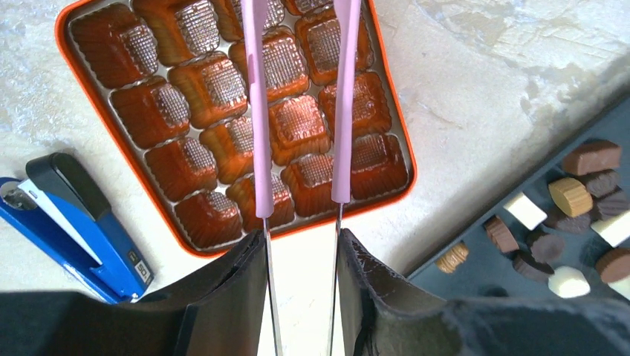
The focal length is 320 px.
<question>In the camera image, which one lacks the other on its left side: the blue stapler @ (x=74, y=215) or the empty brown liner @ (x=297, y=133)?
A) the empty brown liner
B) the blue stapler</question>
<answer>B</answer>
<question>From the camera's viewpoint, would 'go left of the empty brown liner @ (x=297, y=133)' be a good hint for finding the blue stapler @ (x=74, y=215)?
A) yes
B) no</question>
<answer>A</answer>
